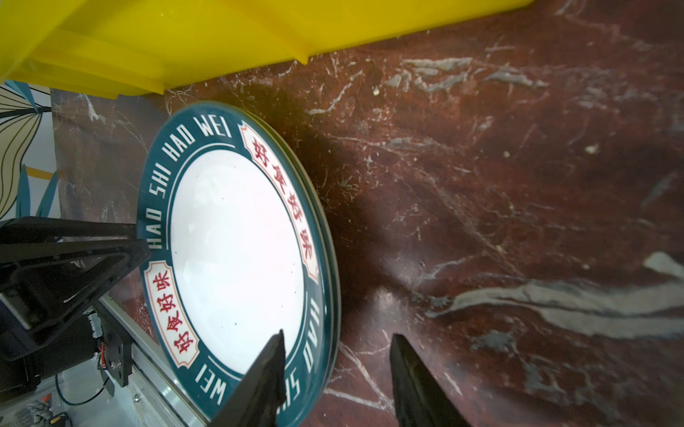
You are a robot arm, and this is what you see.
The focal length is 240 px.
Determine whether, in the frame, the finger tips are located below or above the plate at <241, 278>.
below
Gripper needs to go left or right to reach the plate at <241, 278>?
left
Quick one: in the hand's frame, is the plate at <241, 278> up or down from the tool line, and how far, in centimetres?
down by 2.9 cm
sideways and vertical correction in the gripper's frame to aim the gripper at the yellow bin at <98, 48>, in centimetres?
left by 12.6 cm and up by 10.2 cm
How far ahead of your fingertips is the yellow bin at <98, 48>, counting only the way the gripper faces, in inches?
roughly 3.6 in
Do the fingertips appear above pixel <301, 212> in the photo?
no
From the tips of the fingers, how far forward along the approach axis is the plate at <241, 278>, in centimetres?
roughly 6.9 cm
